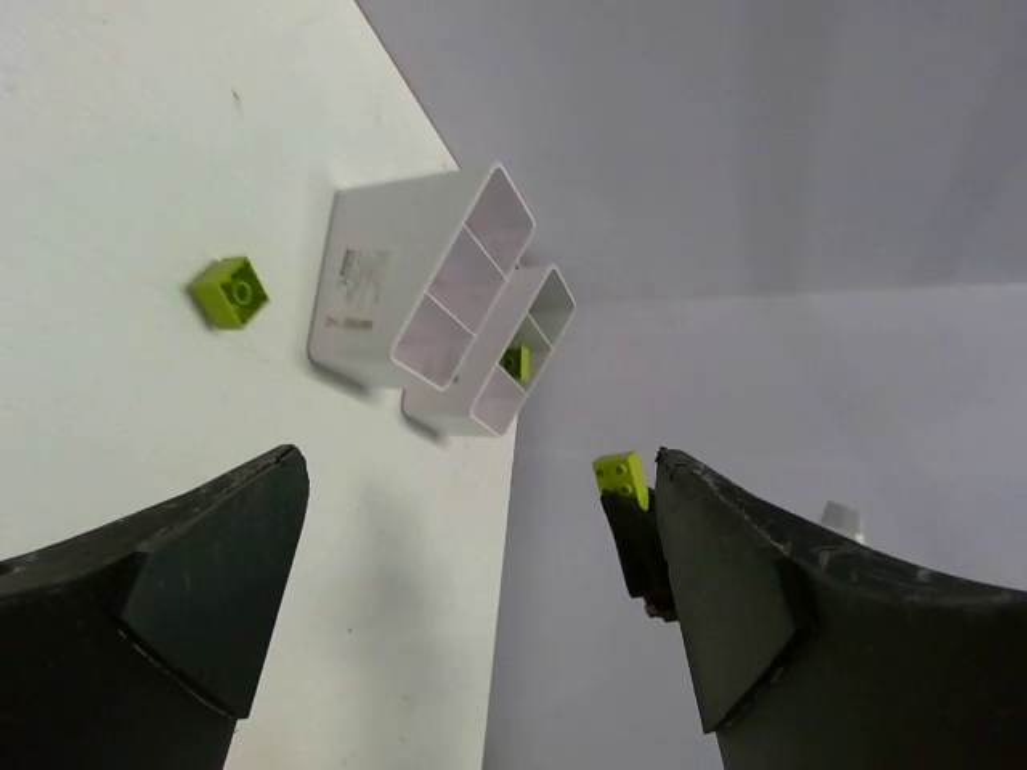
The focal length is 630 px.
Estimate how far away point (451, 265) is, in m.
0.505
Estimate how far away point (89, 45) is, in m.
0.303
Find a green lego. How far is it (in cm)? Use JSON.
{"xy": [230, 292], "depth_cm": 36.4}
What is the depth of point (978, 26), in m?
0.484
